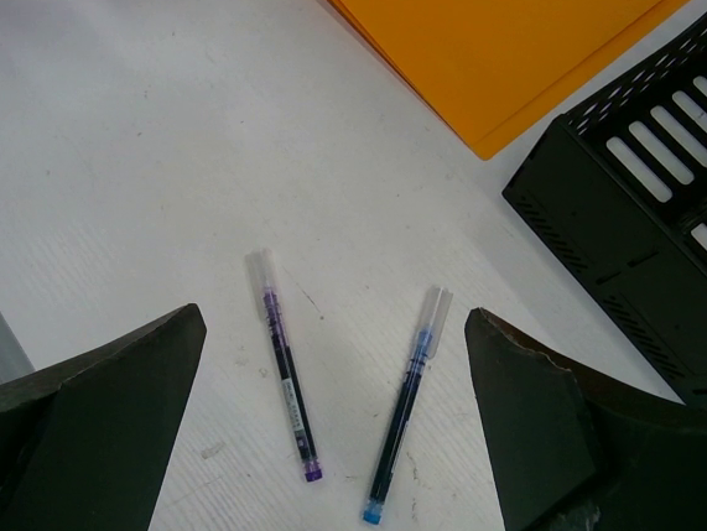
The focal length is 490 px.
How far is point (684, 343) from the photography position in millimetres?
264

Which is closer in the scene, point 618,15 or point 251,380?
point 251,380

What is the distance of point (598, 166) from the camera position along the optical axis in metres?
0.245

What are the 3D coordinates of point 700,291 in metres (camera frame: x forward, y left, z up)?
(0.234, -0.169, -0.013)

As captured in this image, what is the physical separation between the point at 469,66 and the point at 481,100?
31mm

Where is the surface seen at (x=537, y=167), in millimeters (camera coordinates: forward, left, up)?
(285, -109, 58)

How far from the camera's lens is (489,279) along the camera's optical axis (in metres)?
0.315

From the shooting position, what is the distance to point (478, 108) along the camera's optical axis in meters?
0.353

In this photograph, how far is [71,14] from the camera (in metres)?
0.370

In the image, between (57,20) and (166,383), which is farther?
(57,20)

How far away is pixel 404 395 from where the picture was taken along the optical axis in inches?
11.21

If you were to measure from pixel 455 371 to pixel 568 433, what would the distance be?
219 millimetres

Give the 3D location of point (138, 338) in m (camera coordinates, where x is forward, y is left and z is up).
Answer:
(0.112, 0.050, -0.017)

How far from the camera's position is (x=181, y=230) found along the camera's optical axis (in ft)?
1.045

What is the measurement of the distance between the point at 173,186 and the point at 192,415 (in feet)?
0.495

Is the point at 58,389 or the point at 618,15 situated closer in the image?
the point at 58,389

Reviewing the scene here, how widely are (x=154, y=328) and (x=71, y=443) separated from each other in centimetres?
4.2

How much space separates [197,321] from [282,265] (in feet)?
0.545

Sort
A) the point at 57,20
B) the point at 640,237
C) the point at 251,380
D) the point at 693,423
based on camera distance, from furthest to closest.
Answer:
the point at 57,20 > the point at 251,380 > the point at 640,237 > the point at 693,423

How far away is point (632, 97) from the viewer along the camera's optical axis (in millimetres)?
330

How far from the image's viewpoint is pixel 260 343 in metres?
0.297

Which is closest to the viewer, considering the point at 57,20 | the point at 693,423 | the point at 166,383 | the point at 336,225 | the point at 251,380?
the point at 693,423

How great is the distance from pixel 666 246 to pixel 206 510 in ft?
0.916
